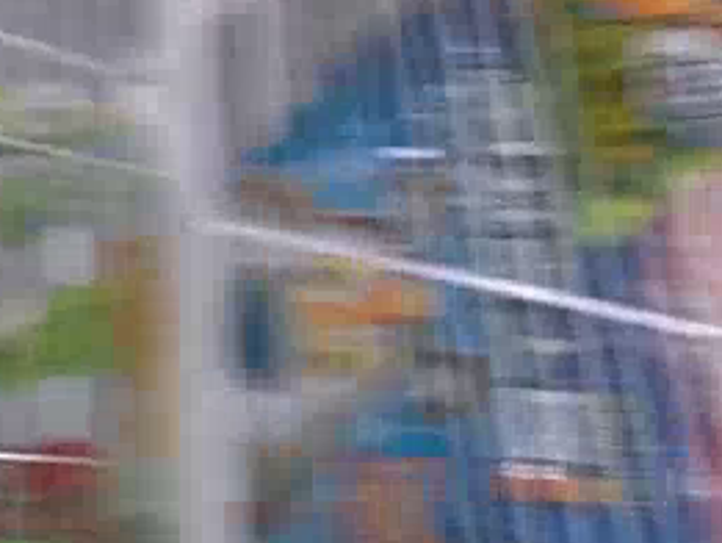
**What's the camera depth reading for the point at x=499, y=187 (mm)? Roughly is fine.**
462 mm.

**I want to know how far the point at x=330, y=225 is from the camera. In mm, please. Roughly is fine.**
482 mm.

**What distance separates the point at x=471, y=256 from the camera (mm)? Roughly is fine.**
462 mm.

**Estimate, in the real 3D scene, the distance from the point at x=471, y=256 to the point at x=330, y=225. In mm, please. Roughly is fine.**
64 mm.

**Please compute the straight-line distance between the point at x=372, y=331 and the point at x=438, y=353. In mm, please. Roughly is fine.**
31 mm.

**How far do you reckon the point at x=499, y=187 is from the point at x=435, y=51 (mm)? Roughly is fine.**
71 mm.

**what depth is the point at x=372, y=331 at
In mm, please. Roughly is fine.**
464 mm.

